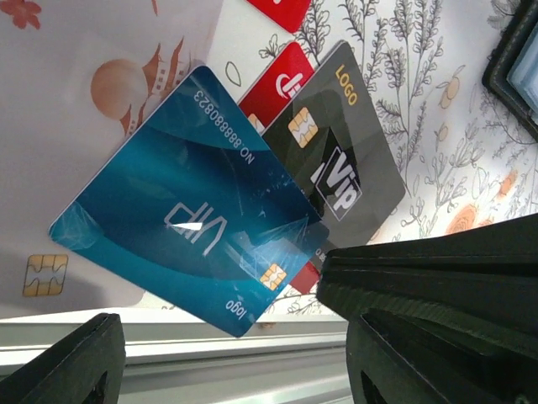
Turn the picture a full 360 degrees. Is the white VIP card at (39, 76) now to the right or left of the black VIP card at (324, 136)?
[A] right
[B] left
[B]
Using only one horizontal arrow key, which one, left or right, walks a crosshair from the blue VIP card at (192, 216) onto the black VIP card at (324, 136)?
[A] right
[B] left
[A]
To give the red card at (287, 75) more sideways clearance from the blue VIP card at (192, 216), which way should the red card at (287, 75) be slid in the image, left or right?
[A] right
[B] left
[A]
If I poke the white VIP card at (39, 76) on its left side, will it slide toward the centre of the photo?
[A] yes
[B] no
[A]
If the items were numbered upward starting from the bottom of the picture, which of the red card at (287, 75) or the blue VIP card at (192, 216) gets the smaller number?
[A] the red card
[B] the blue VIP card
[B]
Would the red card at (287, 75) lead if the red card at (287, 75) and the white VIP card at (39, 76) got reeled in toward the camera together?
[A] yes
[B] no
[B]
